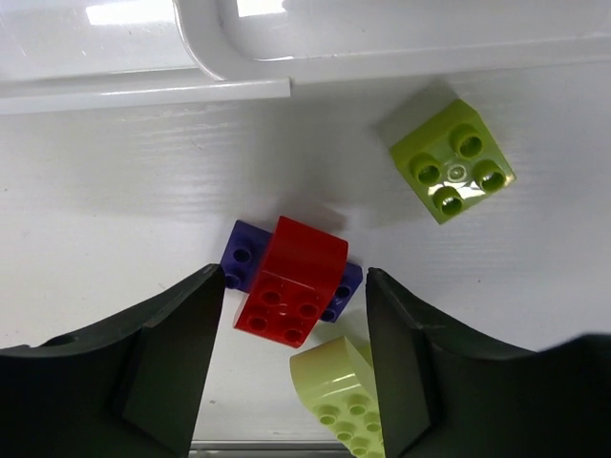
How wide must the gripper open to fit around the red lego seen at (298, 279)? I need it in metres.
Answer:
0.031 m.
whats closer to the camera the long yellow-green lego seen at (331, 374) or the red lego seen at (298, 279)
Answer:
The red lego.
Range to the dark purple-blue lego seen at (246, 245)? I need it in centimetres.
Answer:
16.2 cm.
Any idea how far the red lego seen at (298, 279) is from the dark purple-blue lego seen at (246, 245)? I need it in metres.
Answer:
0.028 m.
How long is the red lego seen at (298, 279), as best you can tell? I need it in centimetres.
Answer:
5.2 cm.
